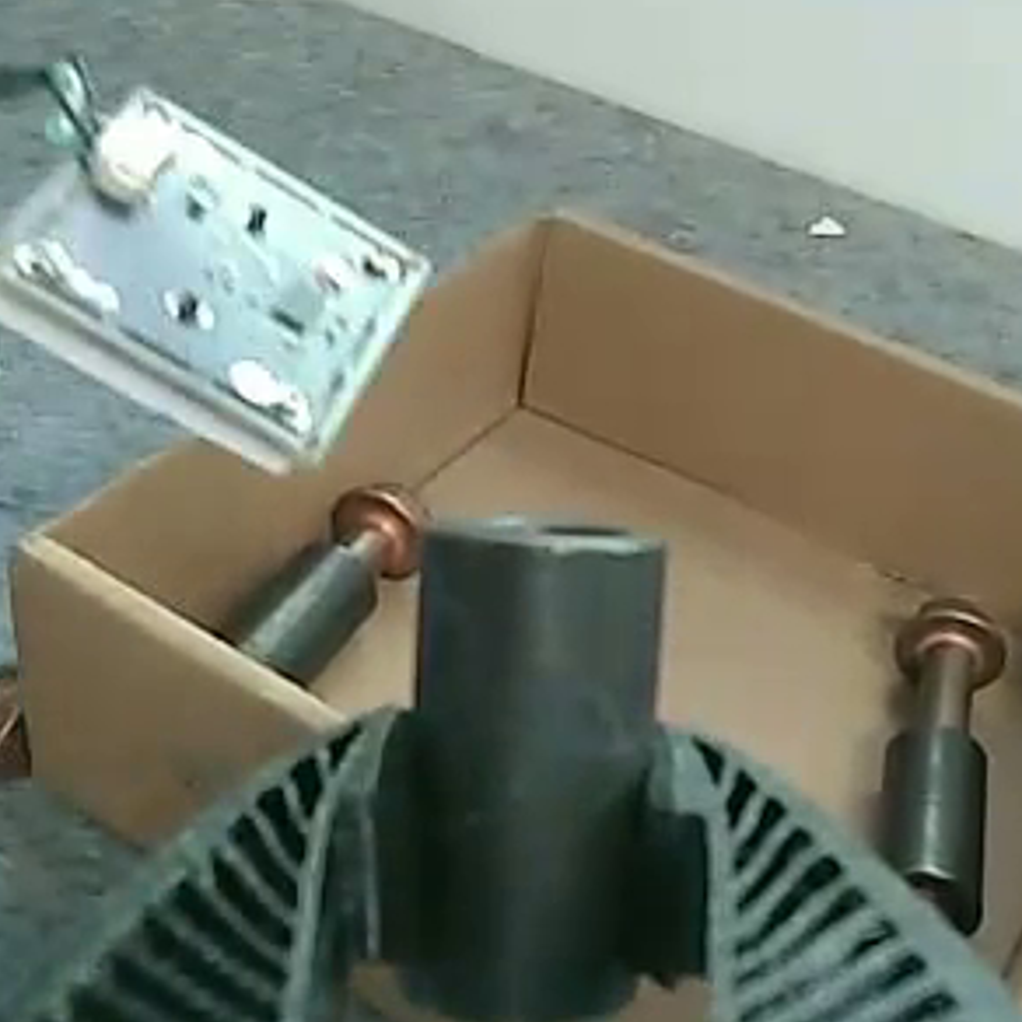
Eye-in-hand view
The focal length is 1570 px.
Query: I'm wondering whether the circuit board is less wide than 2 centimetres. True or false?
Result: false
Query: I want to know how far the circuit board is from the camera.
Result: around 17 centimetres
